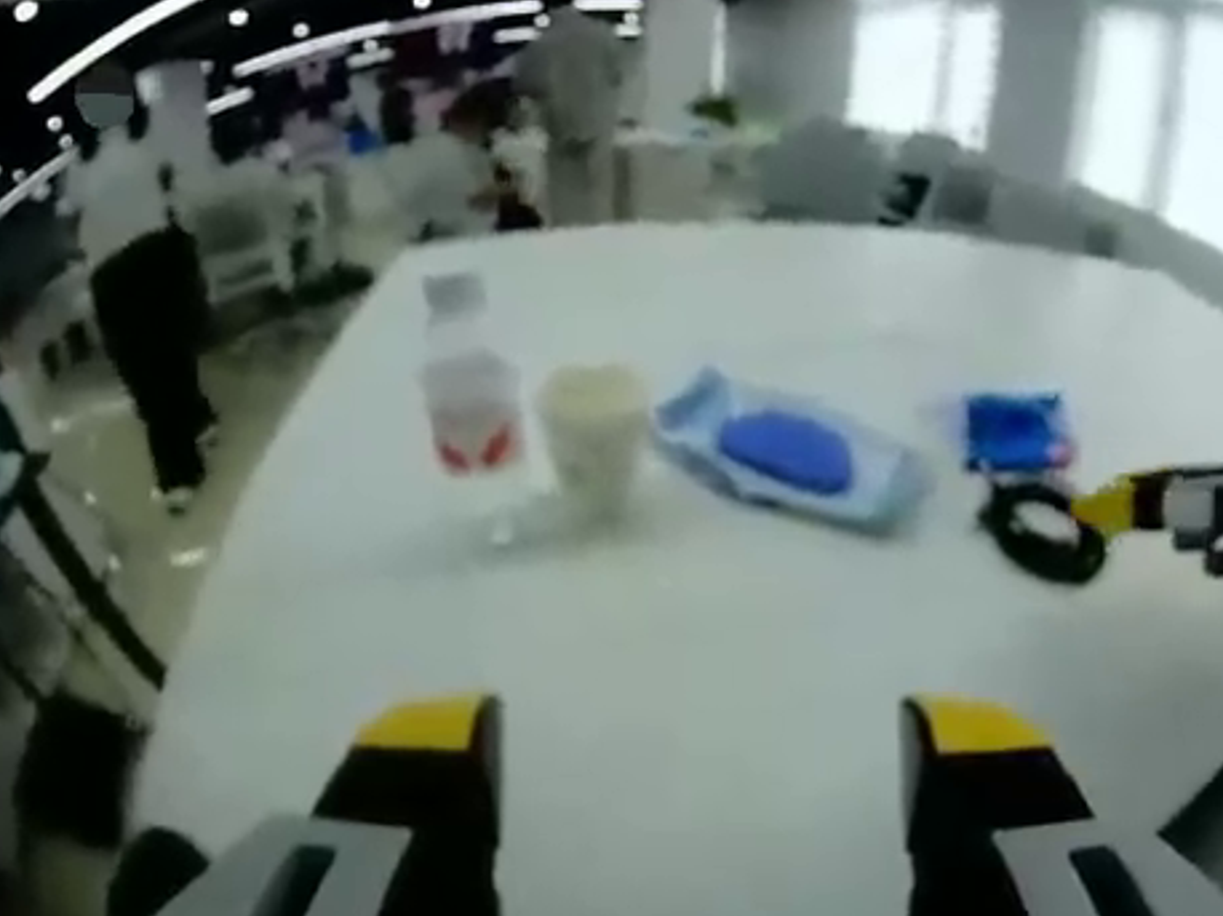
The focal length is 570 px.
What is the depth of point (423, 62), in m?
2.186
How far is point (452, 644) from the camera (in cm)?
28.3
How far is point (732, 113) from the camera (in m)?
3.129
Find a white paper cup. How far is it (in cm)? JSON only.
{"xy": [596, 415], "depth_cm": 32.5}
